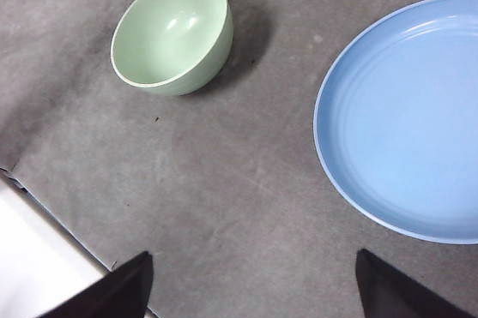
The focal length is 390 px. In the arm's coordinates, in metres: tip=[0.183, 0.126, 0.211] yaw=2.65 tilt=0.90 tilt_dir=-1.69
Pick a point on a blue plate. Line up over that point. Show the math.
Blue plate: at (417, 115)
Spot straight below the gripper: (363, 316)
Offset right in the image ≈ 0.062 m
Offset up in the image ≈ 0.150 m
Image right, in the arm's axes = (cos(yaw), sin(yaw)) = (cos(2.65), sin(2.65)) = (-0.882, 0.472)
Image up, in the arm's axes = (-sin(yaw), cos(yaw)) = (-0.472, -0.882)
Move = offset right × image right + offset up × image up = 0.062 × (-0.882, 0.472) + 0.150 × (-0.472, -0.882) = (-0.125, -0.103) m
Goal = tip + move = (0.183, 0.126) + (-0.125, -0.103) = (0.058, 0.023) m
Distance to move = √((-0.125)² + (-0.103)²) = 0.162 m
Lined up to begin with (within 0.02 m)? 0.162 ≥ 0.02, so no
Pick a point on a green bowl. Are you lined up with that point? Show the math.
Green bowl: at (172, 42)
Spot straight below the gripper: (363, 316)
Offset right in the image ≈ -0.179 m
Offset up in the image ≈ 0.302 m
Image right, in the arm's axes = (cos(yaw), sin(yaw)) = (cos(2.65), sin(2.65)) = (-0.882, 0.472)
Image up, in the arm's axes = (-sin(yaw), cos(yaw)) = (-0.472, -0.882)
Move = offset right × image right + offset up × image up = -0.179 × (-0.882, 0.472) + 0.302 × (-0.472, -0.882) = (0.015, -0.351) m
Goal = tip + move = (0.183, 0.126) + (0.015, -0.351) = (0.198, -0.225) m
Distance to move = √(0.015² + (-0.351)²) = 0.351 m
Lined up (within 0.02 m)? 0.351 ≥ 0.02, so no
